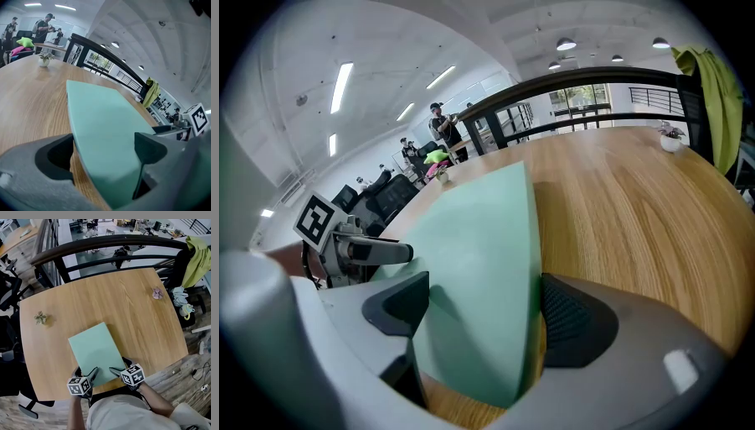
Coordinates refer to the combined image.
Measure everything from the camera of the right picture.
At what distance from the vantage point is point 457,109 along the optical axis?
4.105 meters

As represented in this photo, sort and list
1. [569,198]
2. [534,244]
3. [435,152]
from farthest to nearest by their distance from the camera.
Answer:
[435,152] → [569,198] → [534,244]

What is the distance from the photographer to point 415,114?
172.43 inches

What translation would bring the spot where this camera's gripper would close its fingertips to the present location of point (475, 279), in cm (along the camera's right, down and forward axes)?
(-0.1, -0.2, -1.8)

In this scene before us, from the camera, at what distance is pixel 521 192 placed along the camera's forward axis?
0.435 feet

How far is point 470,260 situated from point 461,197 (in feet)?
0.347

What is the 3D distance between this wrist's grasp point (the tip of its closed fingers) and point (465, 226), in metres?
0.048

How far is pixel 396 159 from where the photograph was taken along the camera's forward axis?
4.598 m

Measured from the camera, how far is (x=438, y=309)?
7.8 centimetres

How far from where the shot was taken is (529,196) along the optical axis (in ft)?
0.425

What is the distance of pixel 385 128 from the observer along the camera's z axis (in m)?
3.899

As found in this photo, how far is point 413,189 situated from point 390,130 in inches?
219.21

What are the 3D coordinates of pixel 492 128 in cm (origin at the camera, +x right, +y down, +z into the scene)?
(3.1, -45.7, 61.6)

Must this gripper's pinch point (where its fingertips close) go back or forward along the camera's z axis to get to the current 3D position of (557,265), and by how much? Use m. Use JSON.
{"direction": "forward", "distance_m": 0.024}

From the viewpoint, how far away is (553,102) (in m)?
4.743

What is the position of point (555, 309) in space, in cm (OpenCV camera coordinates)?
(4.0, 5.8, 5.8)

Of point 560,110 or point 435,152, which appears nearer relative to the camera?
point 435,152

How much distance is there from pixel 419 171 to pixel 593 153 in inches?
79.77

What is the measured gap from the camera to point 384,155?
4.132m

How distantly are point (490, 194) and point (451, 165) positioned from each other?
1791 millimetres

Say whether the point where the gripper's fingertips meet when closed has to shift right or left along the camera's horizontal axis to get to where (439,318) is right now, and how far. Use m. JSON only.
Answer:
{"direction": "left", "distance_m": 0.027}

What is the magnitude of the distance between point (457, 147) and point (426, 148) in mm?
502

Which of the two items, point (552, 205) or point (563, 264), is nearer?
point (563, 264)

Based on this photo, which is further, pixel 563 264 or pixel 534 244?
pixel 563 264

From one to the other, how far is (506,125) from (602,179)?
1.507 metres

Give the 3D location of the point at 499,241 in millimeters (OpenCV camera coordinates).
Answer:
(10, 25, 104)

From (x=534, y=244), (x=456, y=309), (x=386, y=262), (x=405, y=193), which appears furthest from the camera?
(x=405, y=193)
